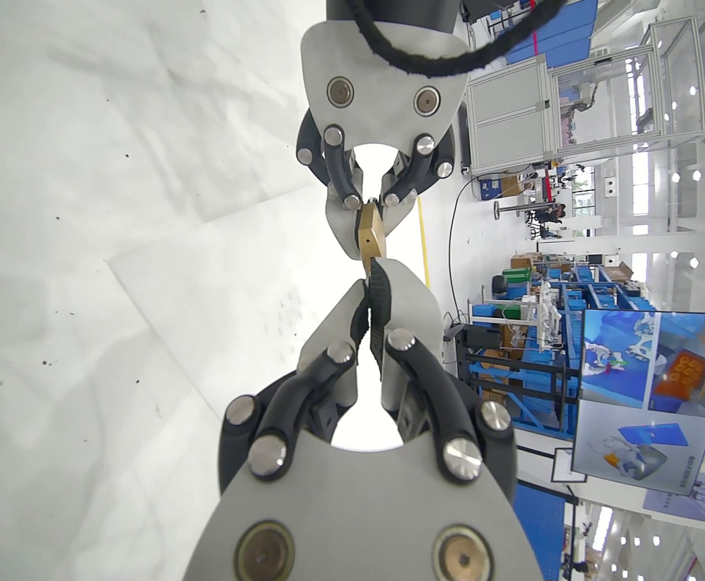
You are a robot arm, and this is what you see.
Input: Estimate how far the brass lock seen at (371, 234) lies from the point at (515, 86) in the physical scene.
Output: approximately 355.9 cm
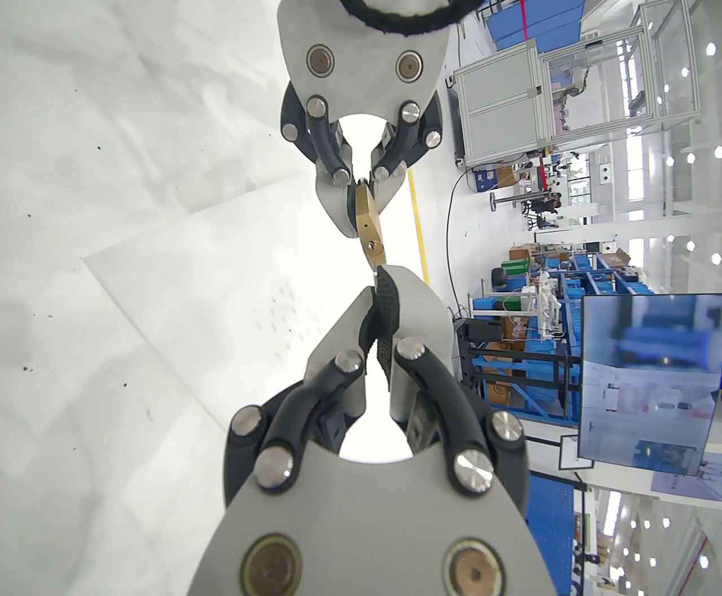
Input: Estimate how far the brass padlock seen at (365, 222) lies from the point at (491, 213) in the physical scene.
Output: approximately 468.2 cm
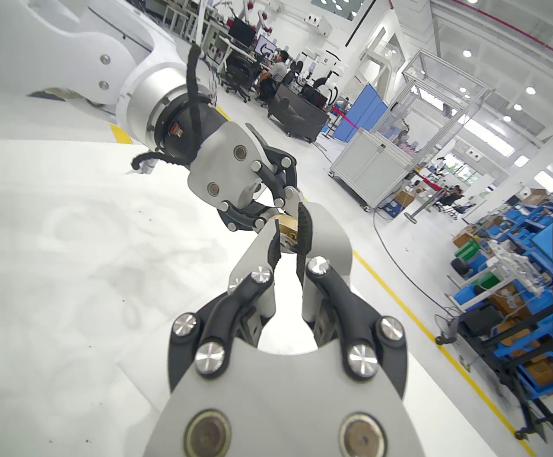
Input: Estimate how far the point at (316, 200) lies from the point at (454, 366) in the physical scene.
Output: approximately 202.0 cm
